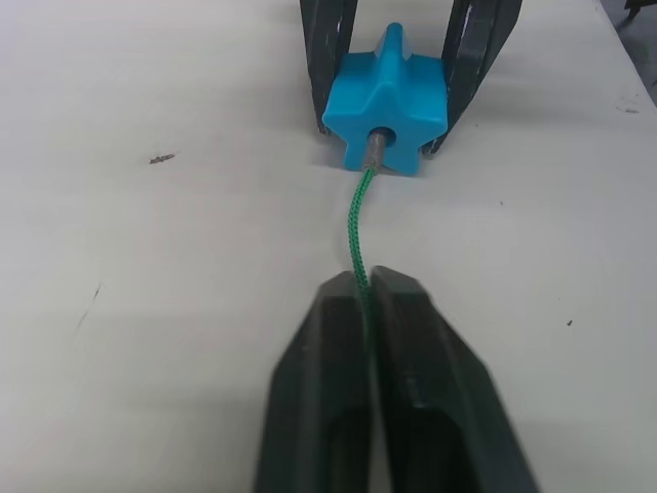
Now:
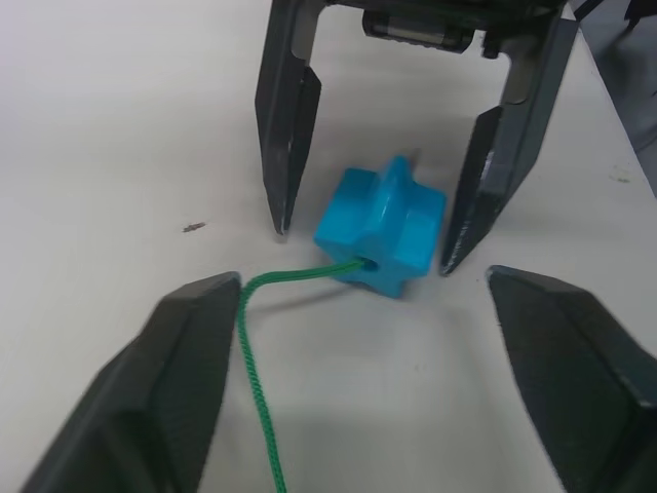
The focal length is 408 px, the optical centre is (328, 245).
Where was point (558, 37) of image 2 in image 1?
out of view
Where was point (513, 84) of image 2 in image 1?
out of view
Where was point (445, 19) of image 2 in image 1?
out of view
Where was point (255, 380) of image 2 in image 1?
moved
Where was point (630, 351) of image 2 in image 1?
on the gripper
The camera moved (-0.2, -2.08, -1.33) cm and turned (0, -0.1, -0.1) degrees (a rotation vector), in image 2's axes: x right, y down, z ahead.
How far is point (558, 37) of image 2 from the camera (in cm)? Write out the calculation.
Same point in image 1: out of view, so can't triangulate
Depth ≈ 10.3 cm
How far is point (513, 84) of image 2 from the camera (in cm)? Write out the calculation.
Same point in image 1: out of view, so can't triangulate
Depth ≈ 11.1 cm
